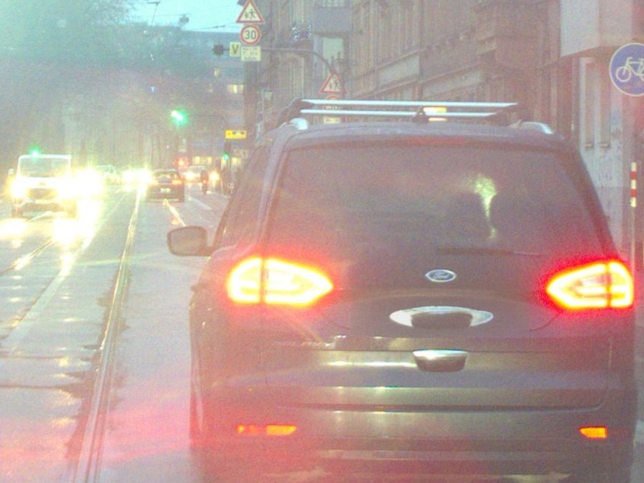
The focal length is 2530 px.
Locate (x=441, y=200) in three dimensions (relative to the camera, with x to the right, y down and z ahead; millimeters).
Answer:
(455, -156, 9642)

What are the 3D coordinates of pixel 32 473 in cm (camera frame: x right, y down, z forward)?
(-109, 87, 958)

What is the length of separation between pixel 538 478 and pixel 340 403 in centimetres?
80

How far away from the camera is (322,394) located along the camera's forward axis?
967cm

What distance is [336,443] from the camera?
9.63 metres

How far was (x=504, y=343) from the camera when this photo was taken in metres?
9.64

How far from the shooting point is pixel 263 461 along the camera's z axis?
957 centimetres

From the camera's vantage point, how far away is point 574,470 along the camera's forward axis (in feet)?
31.7

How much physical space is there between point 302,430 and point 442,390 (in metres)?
0.55

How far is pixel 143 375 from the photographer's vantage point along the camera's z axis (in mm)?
9640

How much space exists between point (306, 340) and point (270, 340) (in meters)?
0.14

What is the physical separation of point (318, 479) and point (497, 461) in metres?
0.68

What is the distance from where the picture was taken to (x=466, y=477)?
9.63 meters

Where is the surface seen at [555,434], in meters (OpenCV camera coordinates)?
(0.88, 0.72, 9.57)

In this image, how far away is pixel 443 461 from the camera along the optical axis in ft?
31.5

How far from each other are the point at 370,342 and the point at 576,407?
83cm

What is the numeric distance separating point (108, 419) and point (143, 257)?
2.04 ft

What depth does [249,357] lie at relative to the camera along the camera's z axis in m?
9.64
